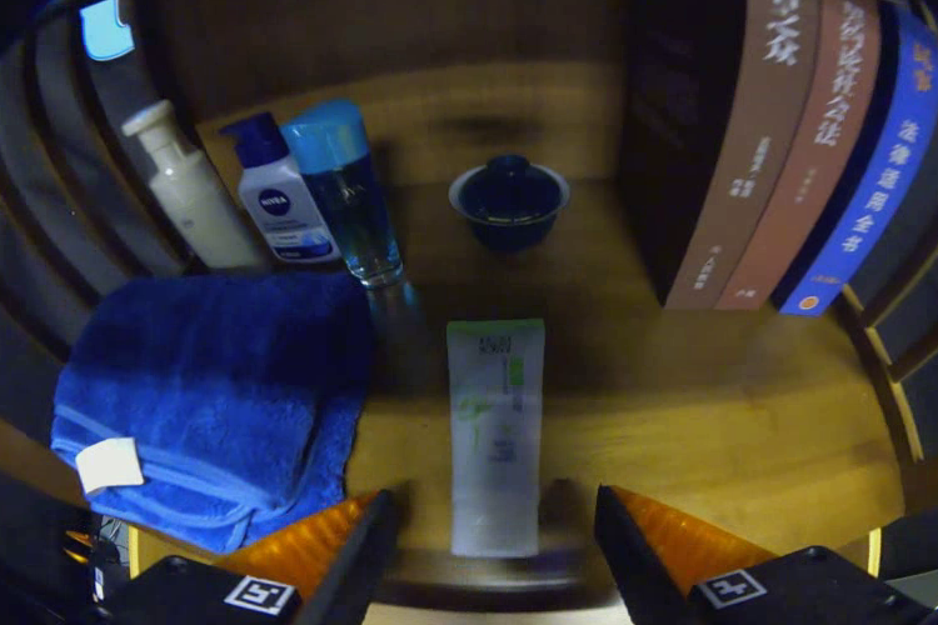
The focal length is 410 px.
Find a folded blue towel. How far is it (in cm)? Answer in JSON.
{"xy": [224, 401], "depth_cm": 15.2}
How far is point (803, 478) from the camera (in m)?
0.165
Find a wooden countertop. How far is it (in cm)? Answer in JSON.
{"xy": [687, 401], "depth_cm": 20.5}
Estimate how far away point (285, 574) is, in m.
0.078
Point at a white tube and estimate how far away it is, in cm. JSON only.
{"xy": [498, 433], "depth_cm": 20.3}
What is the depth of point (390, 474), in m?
0.192
